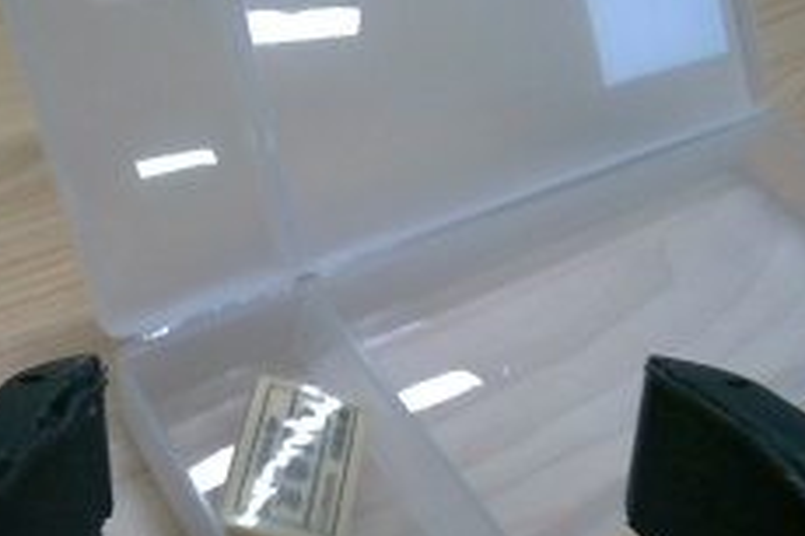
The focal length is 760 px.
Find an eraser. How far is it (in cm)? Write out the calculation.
Location: (295, 471)
Edges: (236, 450), (354, 482)
Size in the image = √((354 − 236)² + (482 − 450)²) = 122 px
Physical size ≈ 2.3 cm
Depth = focal length × physical size / size in the image = 760 × 2.3 / 122 = 14.3 cm
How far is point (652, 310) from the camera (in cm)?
19.6
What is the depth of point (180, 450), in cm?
14.8
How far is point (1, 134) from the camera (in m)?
0.191
